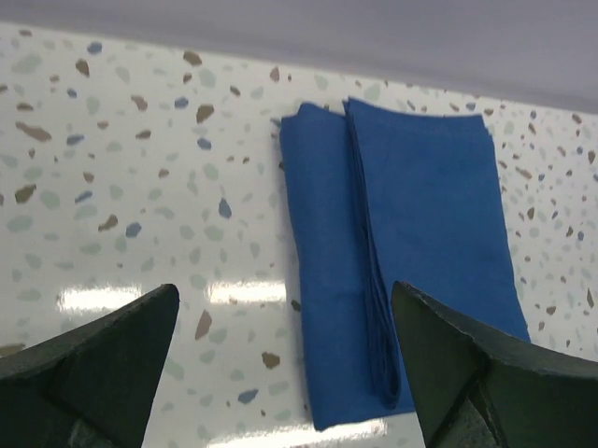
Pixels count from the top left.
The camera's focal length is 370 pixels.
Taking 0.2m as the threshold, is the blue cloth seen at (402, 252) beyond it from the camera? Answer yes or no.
Yes
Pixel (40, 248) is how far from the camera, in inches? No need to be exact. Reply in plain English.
Relative to the camera, pixel (40, 248) sits at a depth of 12in.
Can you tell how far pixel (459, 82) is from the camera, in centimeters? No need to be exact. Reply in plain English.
The z-distance from the camera to pixel (459, 82) is 52cm.
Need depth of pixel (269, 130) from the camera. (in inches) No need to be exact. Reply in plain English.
The range from the camera to pixel (269, 130) is 16in.
